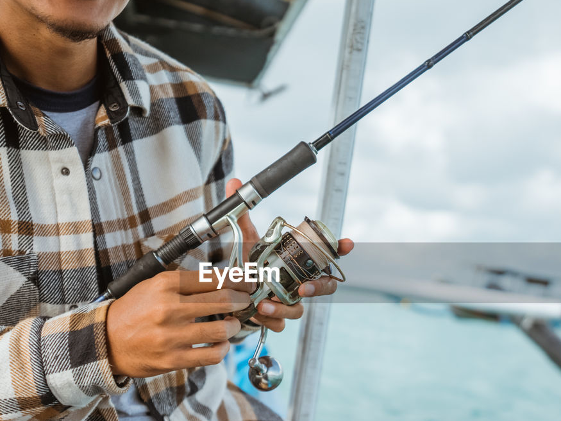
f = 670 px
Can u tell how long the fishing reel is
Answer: Around 15.2 centimeters long.
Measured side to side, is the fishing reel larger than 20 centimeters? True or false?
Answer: false
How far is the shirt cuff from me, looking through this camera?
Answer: Around 54.5 centimeters.
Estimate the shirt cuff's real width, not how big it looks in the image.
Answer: Something like 5.5 centimeters.
